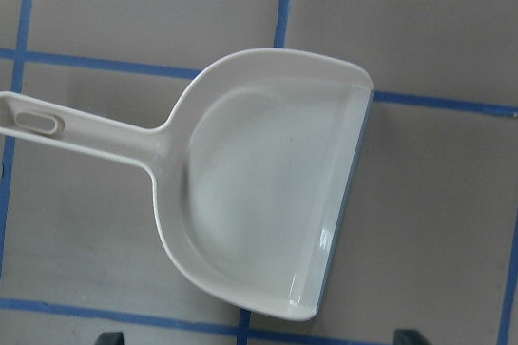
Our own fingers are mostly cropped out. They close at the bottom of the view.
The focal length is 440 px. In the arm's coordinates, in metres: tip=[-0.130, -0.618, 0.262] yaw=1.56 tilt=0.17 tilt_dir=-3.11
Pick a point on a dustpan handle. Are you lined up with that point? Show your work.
Dustpan handle: pixel (16, 114)
Going straight down, the gripper lands at: (247, 259)
Offset right in the image ≈ -0.178 m
Offset up in the image ≈ 0.122 m
Image right, in the arm's axes = (cos(yaw), sin(yaw)) = (cos(1.56), sin(1.56)) = (0.011, 1.000)
Image up, in the arm's axes = (-sin(yaw), cos(yaw)) = (-1.000, 0.011)
Move = offset right × image right + offset up × image up = -0.178 × (0.011, 1.000) + 0.122 × (-1.000, 0.011) = (-0.124, -0.177) m
New position = tip + move = (-0.130, -0.618) + (-0.124, -0.177) = (-0.254, -0.795) m
Length of the move = √((-0.124)² + (-0.177)²) = 0.216 m
Lined up (within 0.02 m)? 0.216 ≥ 0.02, so no
